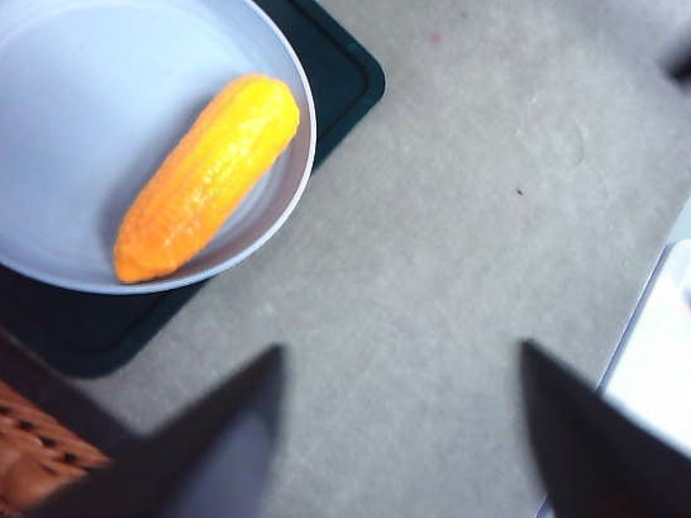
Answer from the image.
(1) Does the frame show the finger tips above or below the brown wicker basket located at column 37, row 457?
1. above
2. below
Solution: 1
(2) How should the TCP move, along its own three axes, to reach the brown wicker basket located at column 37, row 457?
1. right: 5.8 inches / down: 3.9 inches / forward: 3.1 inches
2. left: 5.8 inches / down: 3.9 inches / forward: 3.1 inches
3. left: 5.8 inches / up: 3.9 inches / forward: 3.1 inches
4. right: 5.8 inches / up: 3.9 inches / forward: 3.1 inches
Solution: 2
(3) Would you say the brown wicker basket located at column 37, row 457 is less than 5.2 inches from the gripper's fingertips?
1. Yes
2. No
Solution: 2
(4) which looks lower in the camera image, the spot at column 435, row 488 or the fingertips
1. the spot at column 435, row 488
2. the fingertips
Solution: 1
